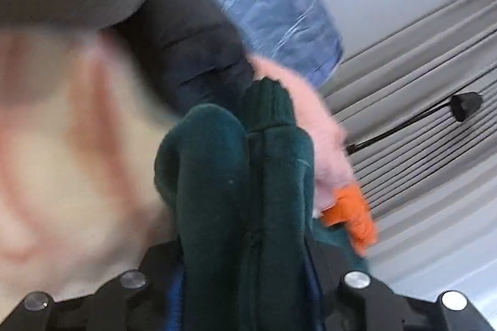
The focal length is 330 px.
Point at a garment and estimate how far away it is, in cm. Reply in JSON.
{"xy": [189, 52], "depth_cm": 27.9}
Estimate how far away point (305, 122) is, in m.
0.502
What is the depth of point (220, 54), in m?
0.299
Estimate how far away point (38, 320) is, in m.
0.057
